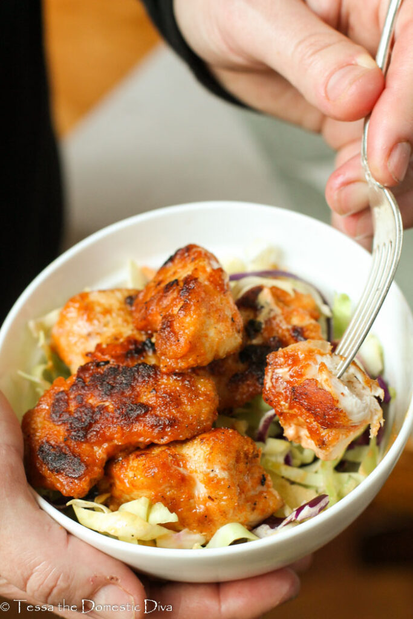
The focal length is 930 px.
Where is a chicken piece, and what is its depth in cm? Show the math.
Location: (109, 420)
Edges: (25, 450), (213, 383)
Span in pixels = sqrt((213 - 25)**2 + (450 - 383)**2) = 200 px
Real span ~ 6.1 cm
Depth = focal length * real span / span in pixels = 930 * 6.1 / 200 = 28.4 cm
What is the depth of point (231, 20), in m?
0.36
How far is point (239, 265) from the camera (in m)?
0.35
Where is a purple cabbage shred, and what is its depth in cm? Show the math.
Location: (292, 516)
Edges: (253, 532), (329, 499)
Span in pixels = sqrt((329 - 253)**2 + (532 - 499)**2) = 83 px
Real span ~ 2.5 cm
Depth = focal length * real span / span in pixels = 930 * 2.5 / 83 = 28.0 cm
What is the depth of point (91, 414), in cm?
28.7
